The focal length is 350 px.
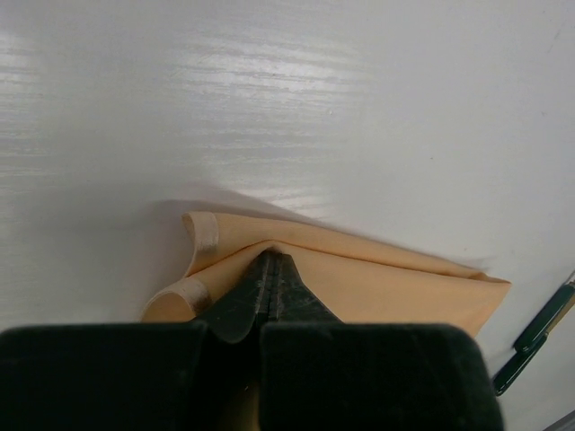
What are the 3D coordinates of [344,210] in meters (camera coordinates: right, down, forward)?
(0.027, -0.005, 0.173)

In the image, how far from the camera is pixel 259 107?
0.13 m

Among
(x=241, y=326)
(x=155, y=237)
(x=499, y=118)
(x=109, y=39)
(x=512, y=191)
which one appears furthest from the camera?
(x=512, y=191)

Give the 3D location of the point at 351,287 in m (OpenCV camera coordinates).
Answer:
(0.033, 0.036, 0.187)

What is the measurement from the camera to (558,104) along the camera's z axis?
0.22m

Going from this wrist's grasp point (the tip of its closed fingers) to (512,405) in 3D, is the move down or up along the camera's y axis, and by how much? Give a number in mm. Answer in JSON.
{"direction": "down", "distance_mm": 208}

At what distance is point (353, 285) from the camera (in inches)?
7.34

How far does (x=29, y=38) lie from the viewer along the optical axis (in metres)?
0.10

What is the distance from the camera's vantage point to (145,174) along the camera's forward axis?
123 mm

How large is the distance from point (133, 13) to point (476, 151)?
0.605ft

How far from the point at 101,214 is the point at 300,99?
8.5 cm

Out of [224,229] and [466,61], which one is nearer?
[224,229]

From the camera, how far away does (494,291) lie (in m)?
0.26

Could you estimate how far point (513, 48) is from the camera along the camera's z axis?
0.600 ft

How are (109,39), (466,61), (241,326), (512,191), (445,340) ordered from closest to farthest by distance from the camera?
(445,340)
(241,326)
(109,39)
(466,61)
(512,191)

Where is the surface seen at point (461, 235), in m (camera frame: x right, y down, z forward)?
(0.112, 0.010, 0.228)

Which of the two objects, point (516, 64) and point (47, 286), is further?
point (516, 64)

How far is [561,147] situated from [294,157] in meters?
0.21

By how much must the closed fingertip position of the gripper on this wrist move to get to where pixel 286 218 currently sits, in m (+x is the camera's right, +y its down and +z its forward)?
(0.004, -0.017, 0.009)

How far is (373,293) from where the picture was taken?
0.20m

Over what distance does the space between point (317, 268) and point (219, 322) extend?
9.6 cm

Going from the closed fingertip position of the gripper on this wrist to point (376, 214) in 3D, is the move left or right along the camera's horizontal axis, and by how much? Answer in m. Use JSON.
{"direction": "right", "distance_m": 0.051}

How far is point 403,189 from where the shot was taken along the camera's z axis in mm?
186

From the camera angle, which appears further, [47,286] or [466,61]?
[466,61]

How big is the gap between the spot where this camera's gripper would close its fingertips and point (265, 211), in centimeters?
2.1

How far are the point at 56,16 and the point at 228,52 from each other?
0.05m

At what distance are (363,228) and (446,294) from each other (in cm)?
9.4
